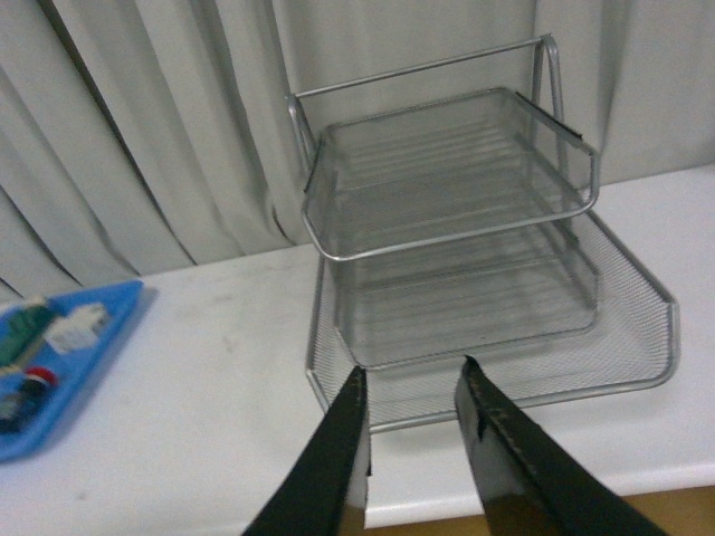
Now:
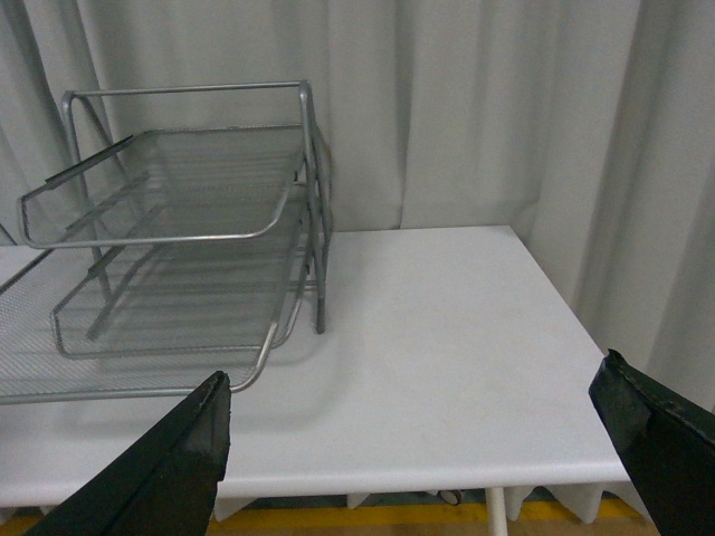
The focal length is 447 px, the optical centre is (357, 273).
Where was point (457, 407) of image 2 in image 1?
hidden
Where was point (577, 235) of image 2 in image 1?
hidden
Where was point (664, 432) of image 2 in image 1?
on the gripper
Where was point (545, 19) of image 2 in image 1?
out of view
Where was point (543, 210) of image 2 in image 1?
hidden
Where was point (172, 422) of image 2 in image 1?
on the gripper
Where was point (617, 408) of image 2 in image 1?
on the gripper
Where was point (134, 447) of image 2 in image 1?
on the gripper
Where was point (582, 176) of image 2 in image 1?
hidden
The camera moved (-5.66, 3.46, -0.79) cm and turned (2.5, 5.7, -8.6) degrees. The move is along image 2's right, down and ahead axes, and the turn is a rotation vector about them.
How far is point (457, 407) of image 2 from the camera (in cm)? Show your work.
In image 1: hidden, so can't triangulate
Depth by eye ~ 43.4 cm
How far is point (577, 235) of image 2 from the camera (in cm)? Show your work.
In image 1: hidden, so can't triangulate
Depth by eye ~ 67.8 cm
